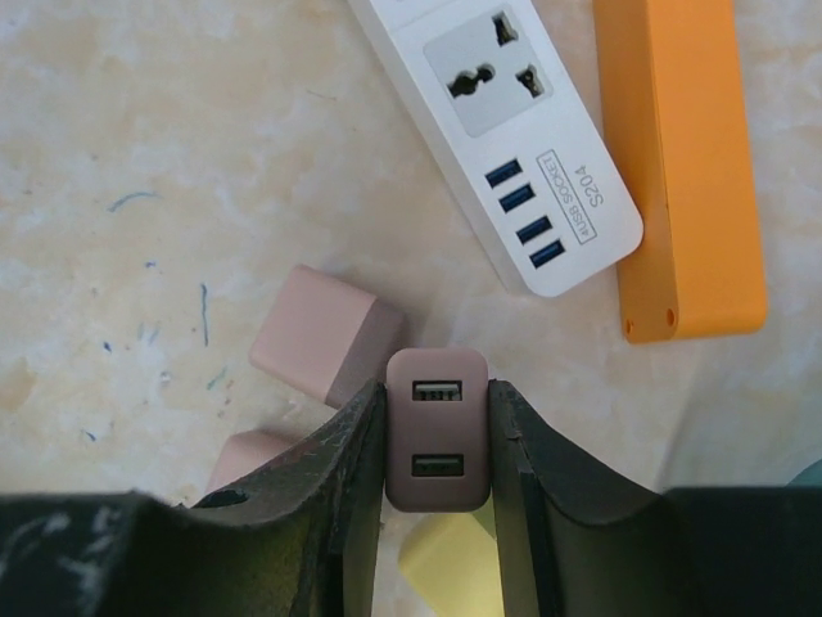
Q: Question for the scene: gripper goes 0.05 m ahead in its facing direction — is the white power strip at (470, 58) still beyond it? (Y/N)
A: Y
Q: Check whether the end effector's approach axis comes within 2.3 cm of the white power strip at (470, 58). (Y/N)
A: N
